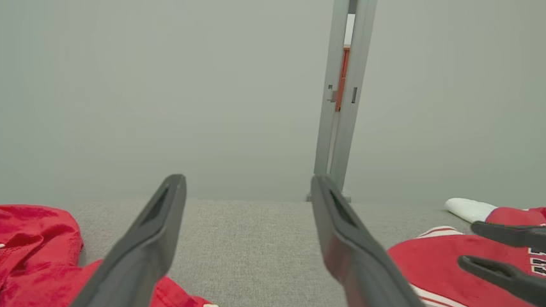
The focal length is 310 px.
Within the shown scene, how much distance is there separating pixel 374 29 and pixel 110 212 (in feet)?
2.021

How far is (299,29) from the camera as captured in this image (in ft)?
2.220

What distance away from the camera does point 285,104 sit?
2.396 feet

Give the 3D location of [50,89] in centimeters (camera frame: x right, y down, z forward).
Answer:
(-51.0, -15.0, 66.7)

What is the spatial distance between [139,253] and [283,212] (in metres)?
0.395

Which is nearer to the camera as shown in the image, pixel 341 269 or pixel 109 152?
pixel 341 269

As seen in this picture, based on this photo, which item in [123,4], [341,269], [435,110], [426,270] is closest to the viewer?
[341,269]

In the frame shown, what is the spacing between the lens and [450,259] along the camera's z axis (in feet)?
1.060

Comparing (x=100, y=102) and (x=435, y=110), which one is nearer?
(x=100, y=102)

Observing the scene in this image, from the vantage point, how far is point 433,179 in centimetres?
81.7

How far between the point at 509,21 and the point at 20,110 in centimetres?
110.0

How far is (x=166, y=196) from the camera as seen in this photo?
9.0 cm

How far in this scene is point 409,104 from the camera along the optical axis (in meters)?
0.746

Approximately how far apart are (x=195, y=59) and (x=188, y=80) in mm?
50

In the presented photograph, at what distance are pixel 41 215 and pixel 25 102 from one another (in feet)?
1.652

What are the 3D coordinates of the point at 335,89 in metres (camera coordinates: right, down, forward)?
(0.138, -0.144, 0.727)

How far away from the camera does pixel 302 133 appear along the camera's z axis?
2.484 feet

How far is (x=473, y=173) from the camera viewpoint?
0.820 m

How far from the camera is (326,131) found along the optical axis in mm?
761

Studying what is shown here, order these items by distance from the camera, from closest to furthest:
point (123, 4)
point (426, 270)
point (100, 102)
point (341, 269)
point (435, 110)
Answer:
point (341, 269) < point (426, 270) < point (123, 4) < point (100, 102) < point (435, 110)

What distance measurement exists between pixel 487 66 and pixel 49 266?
2.847 ft

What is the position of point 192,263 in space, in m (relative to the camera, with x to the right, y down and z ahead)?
(-0.087, 0.119, 0.326)

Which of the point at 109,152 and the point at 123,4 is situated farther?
the point at 109,152
